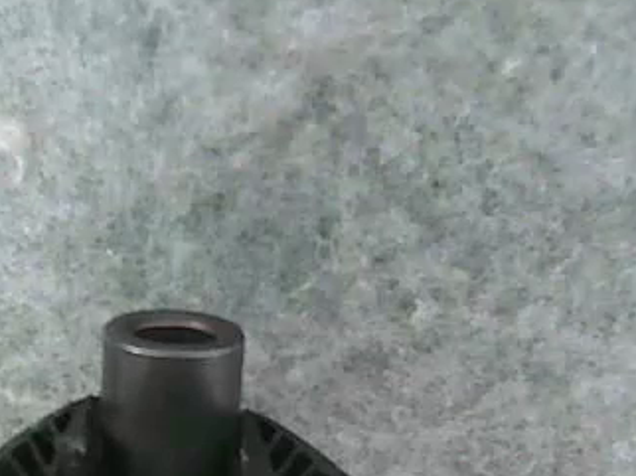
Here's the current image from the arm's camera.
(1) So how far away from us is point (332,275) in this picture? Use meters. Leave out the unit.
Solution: 0.14
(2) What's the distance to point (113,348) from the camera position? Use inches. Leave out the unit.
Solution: 4
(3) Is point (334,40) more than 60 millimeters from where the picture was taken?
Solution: yes
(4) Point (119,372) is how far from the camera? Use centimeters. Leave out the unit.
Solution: 11
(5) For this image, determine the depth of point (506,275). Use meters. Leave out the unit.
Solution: 0.14
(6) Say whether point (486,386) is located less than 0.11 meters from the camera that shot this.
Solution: no
